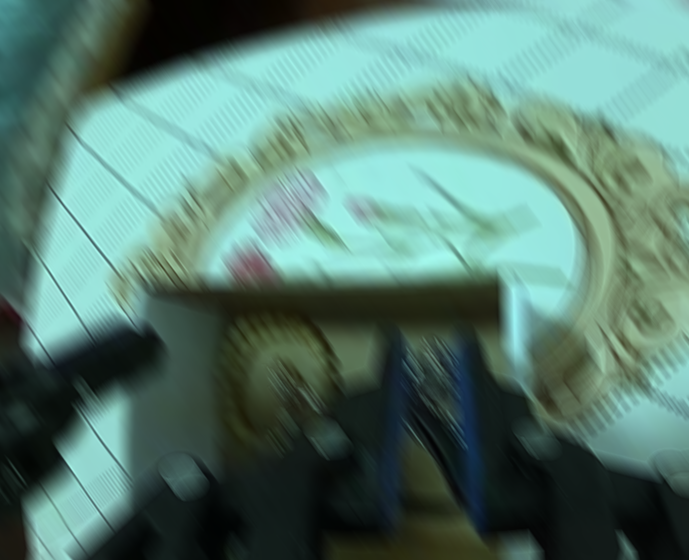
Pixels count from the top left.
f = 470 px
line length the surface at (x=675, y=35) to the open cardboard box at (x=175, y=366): 34.6 cm
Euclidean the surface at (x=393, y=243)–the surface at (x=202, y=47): 109.1 cm
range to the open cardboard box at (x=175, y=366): 24.2 cm
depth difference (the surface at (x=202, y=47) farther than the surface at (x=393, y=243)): 83.3 cm
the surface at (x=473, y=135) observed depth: 24.3 cm
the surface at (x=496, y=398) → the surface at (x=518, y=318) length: 6.1 cm
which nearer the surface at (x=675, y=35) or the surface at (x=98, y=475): The surface at (x=675, y=35)
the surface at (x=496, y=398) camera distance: 9.3 cm
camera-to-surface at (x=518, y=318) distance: 14.6 cm
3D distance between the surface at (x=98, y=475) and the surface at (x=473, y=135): 36.7 cm
